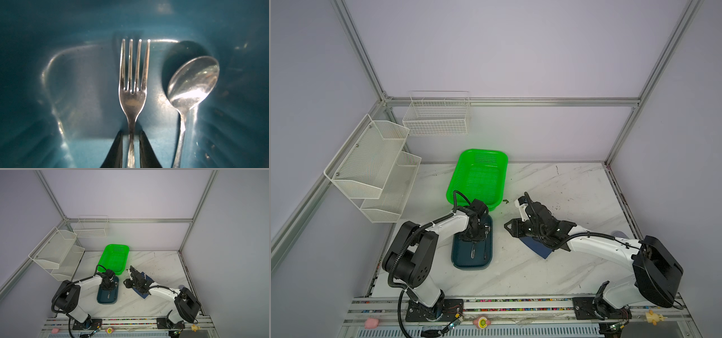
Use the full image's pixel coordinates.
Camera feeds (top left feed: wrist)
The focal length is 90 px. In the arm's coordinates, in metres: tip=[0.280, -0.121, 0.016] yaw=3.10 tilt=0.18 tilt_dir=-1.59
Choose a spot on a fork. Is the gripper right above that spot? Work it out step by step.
Fork: pixel (133, 100)
Spot straight below the gripper: (131, 137)
Error right in the picture ≈ 0.002 m
Error up in the picture ≈ 0.040 m
Picture right, in the arm's axes = (cos(yaw), sin(yaw)) = (cos(3.10), sin(3.10)) = (-0.999, 0.042)
Picture up, in the arm's axes = (-sin(yaw), cos(yaw)) = (-0.042, -0.999)
Move = error right × picture right + error up × picture up = 0.002 × (-0.999, 0.042) + 0.040 × (-0.042, -0.999) = (-0.004, -0.040) m
Target = tip + move = (0.280, -0.121) + (-0.004, -0.040) = (0.276, -0.161) m
Distance to move = √((-0.004)² + (-0.040)²) = 0.040 m
Lined up (within 0.02 m)? 0.040 ≥ 0.02, so no
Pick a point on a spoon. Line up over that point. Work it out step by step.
Spoon: pixel (193, 81)
Spot straight below the gripper: (131, 137)
Error right in the picture ≈ 0.047 m
Error up in the picture ≈ 0.057 m
Picture right, in the arm's axes = (cos(yaw), sin(yaw)) = (cos(3.10), sin(3.10)) = (-0.999, 0.042)
Picture up, in the arm's axes = (-sin(yaw), cos(yaw)) = (-0.042, -0.999)
Move = error right × picture right + error up × picture up = 0.047 × (-0.999, 0.042) + 0.057 × (-0.042, -0.999) = (-0.049, -0.055) m
Target = tip + move = (0.280, -0.121) + (-0.049, -0.055) = (0.231, -0.176) m
Distance to move = √((-0.049)² + (-0.055)²) = 0.074 m
Lined up to begin with (within 0.02 m)? 0.074 ≥ 0.02, so no
